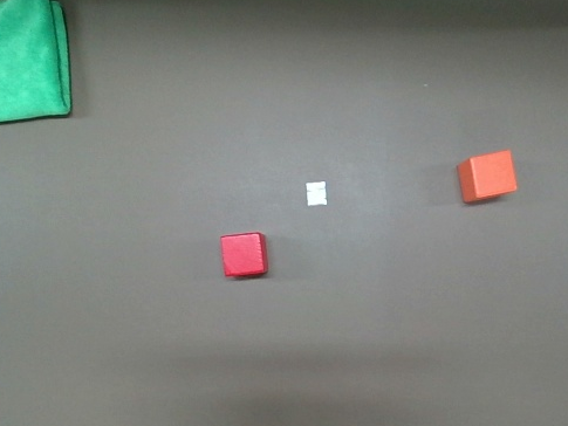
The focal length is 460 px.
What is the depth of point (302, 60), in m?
0.575
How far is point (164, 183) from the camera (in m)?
0.590
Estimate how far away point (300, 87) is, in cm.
57.7
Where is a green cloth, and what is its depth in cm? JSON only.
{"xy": [1, 59], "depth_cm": 57.1}
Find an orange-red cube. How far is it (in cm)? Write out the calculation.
Position in the image: (487, 177)
Opposite edges: (482, 155), (491, 197)
Size in the image = √((491 − 482)² + (197 − 155)²) = 43 px
Physical size ≈ 5.1 cm
Depth = focal length × physical size / size in the image = 460 × 5.1 / 43 = 54.6 cm
